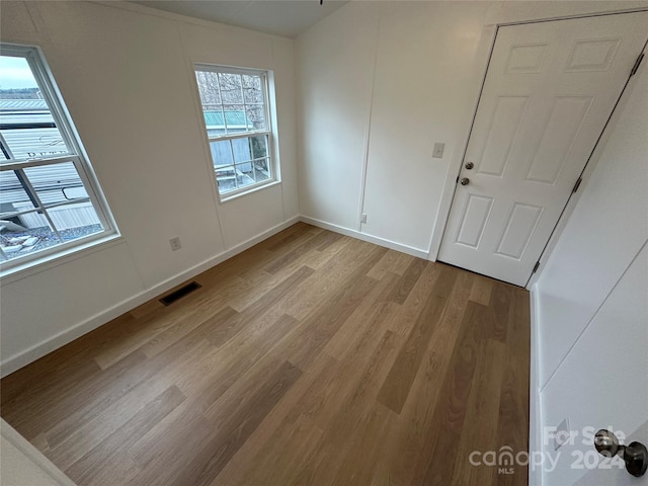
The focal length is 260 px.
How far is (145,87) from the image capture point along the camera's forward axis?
1828mm

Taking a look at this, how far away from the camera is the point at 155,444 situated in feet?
4.33

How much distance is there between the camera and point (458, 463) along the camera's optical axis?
1272mm

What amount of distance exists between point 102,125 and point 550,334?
3.15 m

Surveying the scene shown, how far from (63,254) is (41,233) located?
0.18 m

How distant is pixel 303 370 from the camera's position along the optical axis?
169 cm

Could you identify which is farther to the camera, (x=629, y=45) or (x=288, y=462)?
(x=629, y=45)

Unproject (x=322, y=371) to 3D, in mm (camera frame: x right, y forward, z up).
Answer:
(-10, 1682, -823)

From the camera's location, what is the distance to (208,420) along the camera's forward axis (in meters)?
1.42

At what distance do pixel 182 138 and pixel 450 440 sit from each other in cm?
271

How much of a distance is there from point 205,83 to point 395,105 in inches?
66.7

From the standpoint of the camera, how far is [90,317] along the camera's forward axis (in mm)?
1918

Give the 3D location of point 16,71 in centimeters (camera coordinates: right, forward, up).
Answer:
(-164, 140, 92)

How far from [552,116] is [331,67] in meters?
1.93

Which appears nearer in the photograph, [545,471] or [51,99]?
[545,471]

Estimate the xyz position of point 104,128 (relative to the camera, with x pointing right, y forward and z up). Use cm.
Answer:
(-143, 170, 75)

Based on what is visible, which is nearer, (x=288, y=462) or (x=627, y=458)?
(x=627, y=458)

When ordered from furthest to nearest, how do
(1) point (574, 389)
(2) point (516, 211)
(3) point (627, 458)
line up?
(2) point (516, 211) > (1) point (574, 389) > (3) point (627, 458)

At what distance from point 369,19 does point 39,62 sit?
91.6 inches

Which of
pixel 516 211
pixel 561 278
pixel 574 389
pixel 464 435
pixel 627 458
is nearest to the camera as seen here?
pixel 627 458

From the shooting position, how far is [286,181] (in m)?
3.28

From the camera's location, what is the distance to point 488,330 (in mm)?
1989

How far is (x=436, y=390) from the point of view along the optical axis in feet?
5.19
